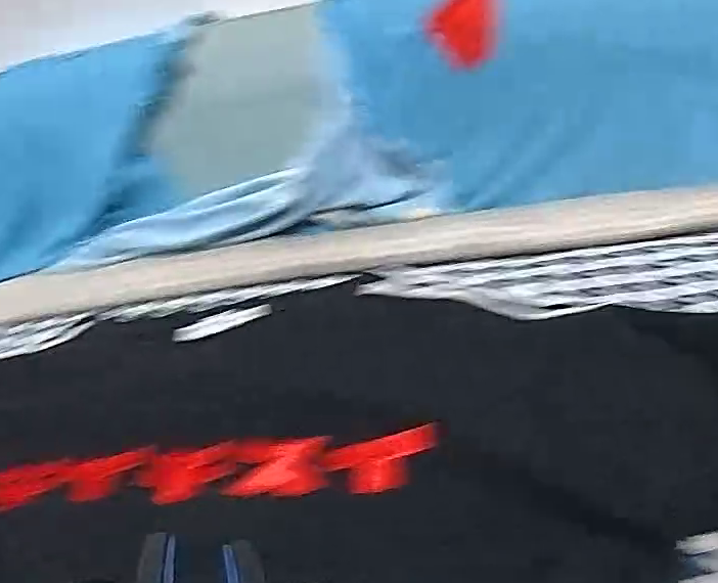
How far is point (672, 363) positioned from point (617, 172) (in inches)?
8.12

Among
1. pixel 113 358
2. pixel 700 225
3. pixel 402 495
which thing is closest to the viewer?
pixel 402 495

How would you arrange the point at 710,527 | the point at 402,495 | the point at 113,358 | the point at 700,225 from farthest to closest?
the point at 700,225 → the point at 113,358 → the point at 402,495 → the point at 710,527

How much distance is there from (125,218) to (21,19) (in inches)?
8.20

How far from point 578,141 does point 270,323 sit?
25.0cm

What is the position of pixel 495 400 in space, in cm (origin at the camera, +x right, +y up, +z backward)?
(6.4, -4.8, -34.6)

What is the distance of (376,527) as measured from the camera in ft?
0.978

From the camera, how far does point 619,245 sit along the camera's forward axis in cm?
47.9

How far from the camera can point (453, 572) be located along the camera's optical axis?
272 mm

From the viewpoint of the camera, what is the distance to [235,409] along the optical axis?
0.370 m

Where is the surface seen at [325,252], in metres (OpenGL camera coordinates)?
(-0.021, 0.026, -0.498)

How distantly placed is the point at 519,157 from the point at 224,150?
0.201m

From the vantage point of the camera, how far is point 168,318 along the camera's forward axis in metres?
0.451

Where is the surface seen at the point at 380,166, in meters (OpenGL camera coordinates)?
(0.016, 0.083, -0.503)

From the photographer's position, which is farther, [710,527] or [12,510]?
[12,510]

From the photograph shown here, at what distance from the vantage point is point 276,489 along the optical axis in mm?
324

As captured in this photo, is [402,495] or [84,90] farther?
[84,90]

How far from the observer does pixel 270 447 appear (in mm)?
346

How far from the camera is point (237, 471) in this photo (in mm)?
335

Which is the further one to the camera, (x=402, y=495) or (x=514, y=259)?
(x=514, y=259)

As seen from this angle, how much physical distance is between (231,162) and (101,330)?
0.150m

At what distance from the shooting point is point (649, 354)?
0.347m

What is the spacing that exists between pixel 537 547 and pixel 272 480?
12.1 cm
